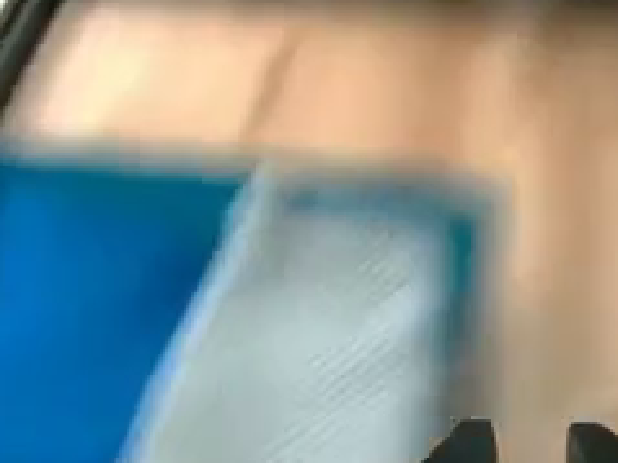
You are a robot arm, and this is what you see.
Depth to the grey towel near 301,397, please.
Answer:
It's about 0.308 m away.
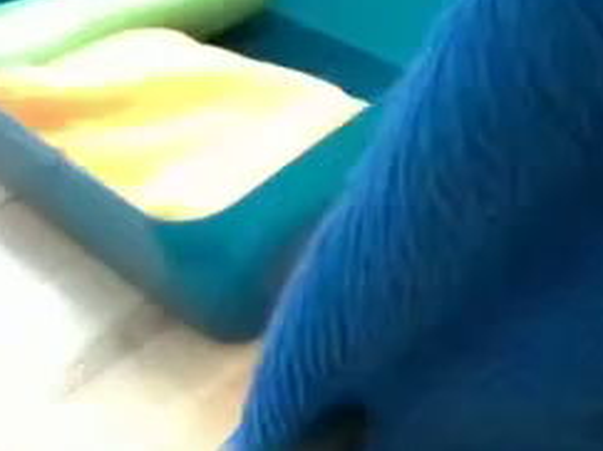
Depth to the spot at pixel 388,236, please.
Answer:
It's about 0.087 m away.
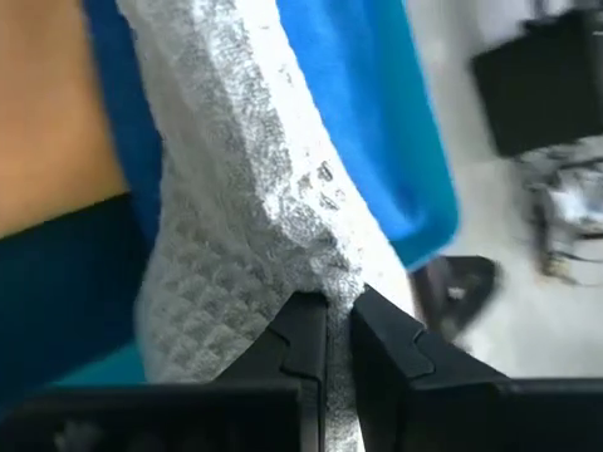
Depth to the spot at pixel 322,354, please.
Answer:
It's about 0.065 m away.
